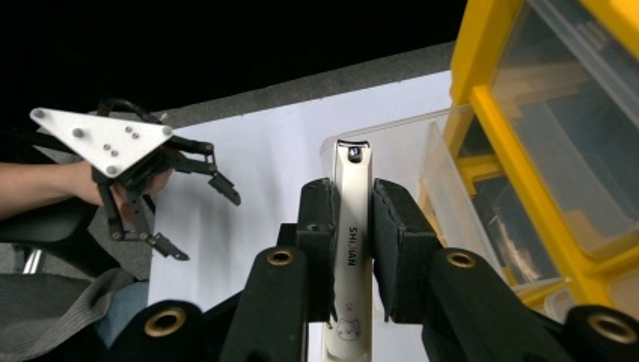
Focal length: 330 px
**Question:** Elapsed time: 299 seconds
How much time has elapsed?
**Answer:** The elapsed time is 299 seconds.

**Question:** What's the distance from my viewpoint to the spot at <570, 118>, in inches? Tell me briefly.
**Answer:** Depth: 5.9 inches.

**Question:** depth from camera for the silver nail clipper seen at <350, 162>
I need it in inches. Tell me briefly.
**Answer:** Roughly 3.6 inches.

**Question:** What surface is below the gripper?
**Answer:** It is a plain white tabletop.

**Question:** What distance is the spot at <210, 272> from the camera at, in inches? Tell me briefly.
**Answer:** The depth is 15.4 inches.

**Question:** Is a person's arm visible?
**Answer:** Yes, part of a person's arm is visible on the left.

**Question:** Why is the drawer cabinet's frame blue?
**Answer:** It isn't blue; it's yellow.

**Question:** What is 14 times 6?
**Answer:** It's 84.

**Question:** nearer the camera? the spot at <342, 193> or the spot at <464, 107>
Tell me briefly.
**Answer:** It looks like the spot at <342, 193> is nearer.

